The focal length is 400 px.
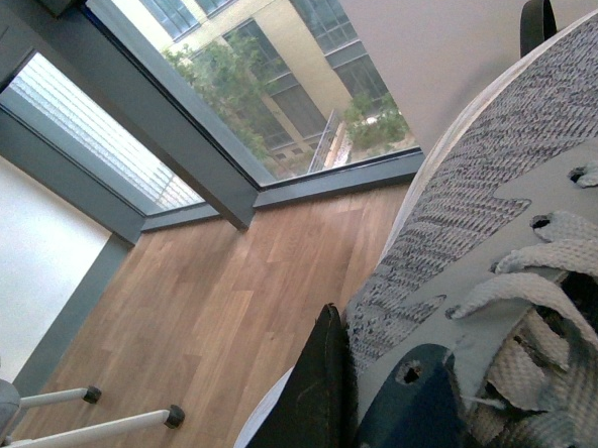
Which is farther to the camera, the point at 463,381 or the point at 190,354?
the point at 190,354

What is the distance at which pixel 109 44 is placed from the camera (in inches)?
47.20

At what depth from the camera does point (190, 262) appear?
1.612 metres

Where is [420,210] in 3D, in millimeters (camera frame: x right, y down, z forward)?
(31, -3, 103)

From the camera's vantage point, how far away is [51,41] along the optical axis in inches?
42.73

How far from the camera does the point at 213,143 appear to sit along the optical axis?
1.447 metres

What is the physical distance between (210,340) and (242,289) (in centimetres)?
18.5

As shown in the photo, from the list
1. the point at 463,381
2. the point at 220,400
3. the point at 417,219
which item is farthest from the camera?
the point at 220,400

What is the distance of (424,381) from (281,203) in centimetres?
138.7

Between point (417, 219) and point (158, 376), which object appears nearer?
point (417, 219)

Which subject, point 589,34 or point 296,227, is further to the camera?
point 296,227

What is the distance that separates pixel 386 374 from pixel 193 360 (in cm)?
124.6

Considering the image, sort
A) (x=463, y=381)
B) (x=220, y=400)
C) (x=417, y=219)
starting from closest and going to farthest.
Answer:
(x=463, y=381) < (x=417, y=219) < (x=220, y=400)

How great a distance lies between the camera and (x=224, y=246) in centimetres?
153.0

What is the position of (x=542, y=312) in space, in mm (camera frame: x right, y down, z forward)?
(41, 15, 67)

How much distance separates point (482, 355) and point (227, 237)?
1.536 metres

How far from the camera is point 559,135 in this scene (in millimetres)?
90

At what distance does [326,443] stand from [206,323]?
1296mm

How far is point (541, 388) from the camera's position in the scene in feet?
0.217

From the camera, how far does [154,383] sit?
1.249 meters

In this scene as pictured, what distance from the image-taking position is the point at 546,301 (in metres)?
0.065

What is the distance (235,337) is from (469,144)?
1.136 meters

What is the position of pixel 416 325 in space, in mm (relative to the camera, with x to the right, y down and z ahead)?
(22, 19, 76)
